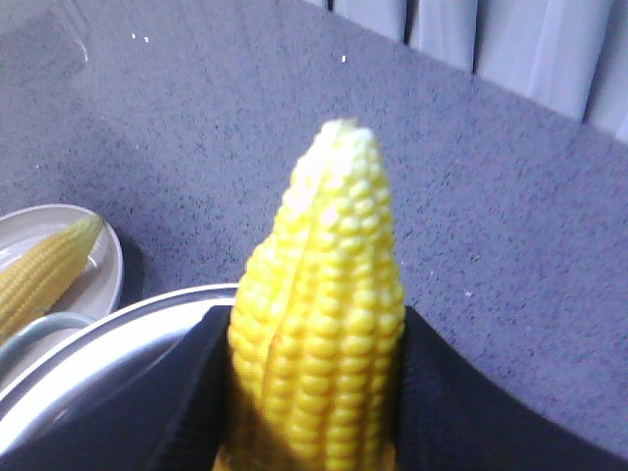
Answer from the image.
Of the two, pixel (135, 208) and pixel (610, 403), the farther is pixel (135, 208).
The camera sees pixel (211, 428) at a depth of 9.1 centimetres.
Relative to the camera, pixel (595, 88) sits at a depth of 40.6 centimetres.
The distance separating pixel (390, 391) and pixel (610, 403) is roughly 25.9 centimetres.
